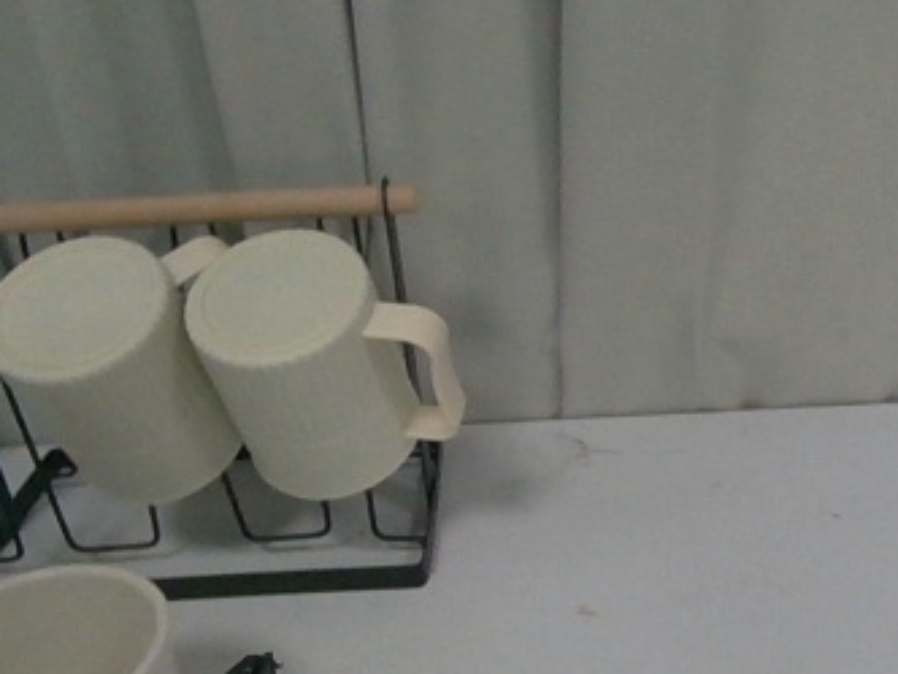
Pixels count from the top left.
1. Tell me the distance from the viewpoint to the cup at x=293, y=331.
42.0cm
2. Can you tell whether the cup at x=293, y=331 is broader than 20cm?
nope
